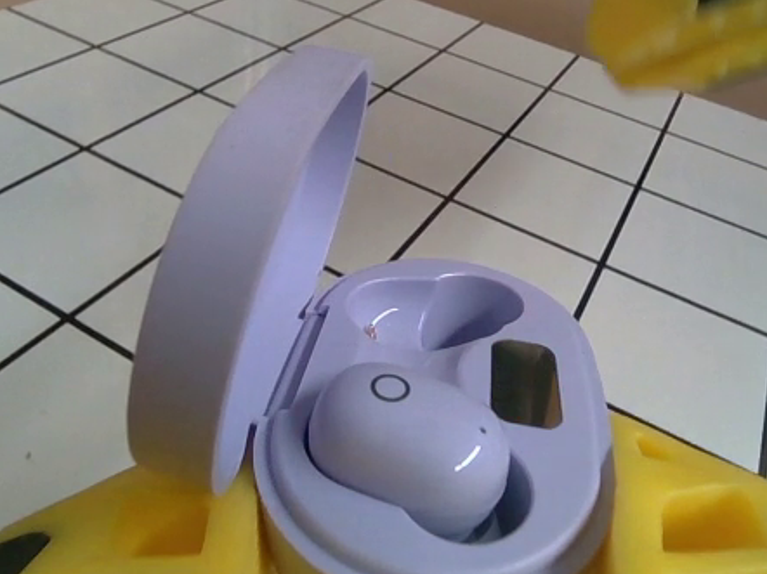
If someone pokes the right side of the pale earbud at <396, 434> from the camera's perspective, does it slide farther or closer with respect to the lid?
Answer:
closer
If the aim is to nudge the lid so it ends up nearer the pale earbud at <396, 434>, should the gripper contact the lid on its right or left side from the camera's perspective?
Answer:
left
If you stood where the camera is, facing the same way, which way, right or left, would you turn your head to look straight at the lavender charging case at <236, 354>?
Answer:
left
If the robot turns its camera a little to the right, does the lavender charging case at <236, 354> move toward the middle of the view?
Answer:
no
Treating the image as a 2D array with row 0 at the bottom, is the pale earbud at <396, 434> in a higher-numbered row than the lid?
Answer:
no
